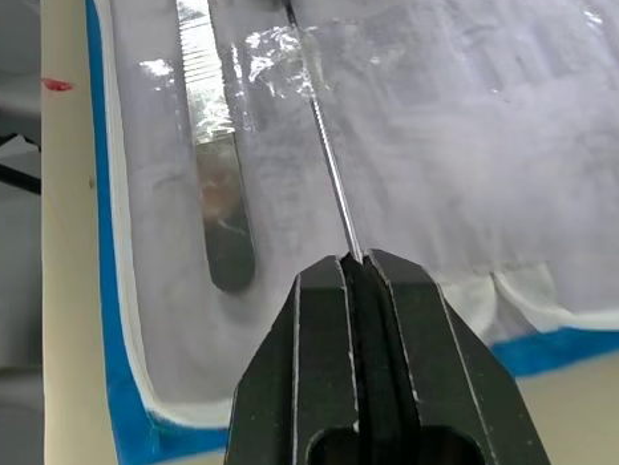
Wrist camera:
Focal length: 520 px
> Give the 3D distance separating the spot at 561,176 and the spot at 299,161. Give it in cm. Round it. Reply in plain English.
The actual distance between the spot at 561,176 and the spot at 299,161 is close to 7 centimeters.
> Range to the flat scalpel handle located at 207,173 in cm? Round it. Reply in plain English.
Relative to the camera, the flat scalpel handle located at 207,173 sits at a depth of 14 centimeters.
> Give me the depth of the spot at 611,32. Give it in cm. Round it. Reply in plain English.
The spot at 611,32 sits 15 centimeters from the camera.
